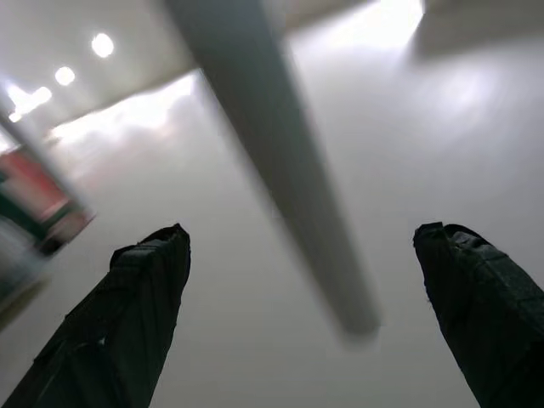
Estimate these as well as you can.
Input: I'd like the distance from the camera to point (x=141, y=257).
Output: 78mm
Input: Give the 3D distance separating point (x=502, y=325) and point (x=463, y=288).
Output: 12mm
Input: Point (x=463, y=288) — depth?
Output: 77mm
Input: Measure the straight-line distance from point (x=153, y=339) to point (x=141, y=257).
Output: 18mm
